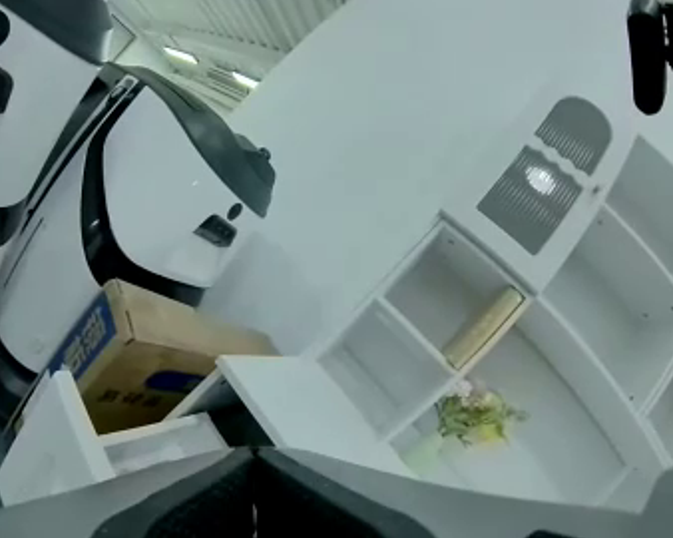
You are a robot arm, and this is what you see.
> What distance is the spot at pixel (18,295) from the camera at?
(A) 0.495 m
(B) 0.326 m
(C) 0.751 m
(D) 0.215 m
A
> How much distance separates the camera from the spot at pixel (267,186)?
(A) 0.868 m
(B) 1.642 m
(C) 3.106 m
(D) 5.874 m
A
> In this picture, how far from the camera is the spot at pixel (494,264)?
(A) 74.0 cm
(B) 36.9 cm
A
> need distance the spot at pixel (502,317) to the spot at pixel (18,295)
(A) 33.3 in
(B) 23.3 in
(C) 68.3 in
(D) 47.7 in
D
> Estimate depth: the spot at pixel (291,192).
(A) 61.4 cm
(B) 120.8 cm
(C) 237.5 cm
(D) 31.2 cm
B
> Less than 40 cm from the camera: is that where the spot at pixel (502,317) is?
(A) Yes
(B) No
B
